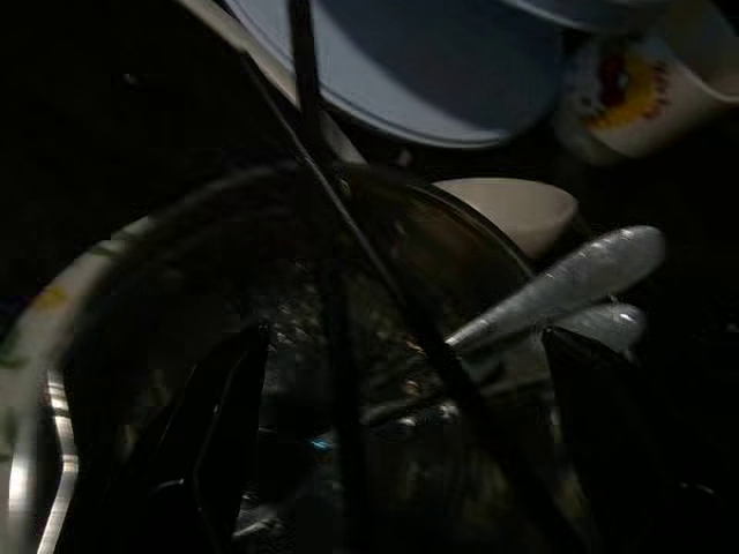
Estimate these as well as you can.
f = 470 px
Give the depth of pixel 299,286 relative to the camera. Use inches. about 5.7 in
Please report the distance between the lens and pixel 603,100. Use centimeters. about 26.8 cm
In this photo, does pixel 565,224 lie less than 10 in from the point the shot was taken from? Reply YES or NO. YES
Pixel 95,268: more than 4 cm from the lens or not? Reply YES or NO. YES
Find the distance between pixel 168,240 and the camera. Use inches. about 4.5 in
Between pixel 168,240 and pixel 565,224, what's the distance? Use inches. about 6.2 in
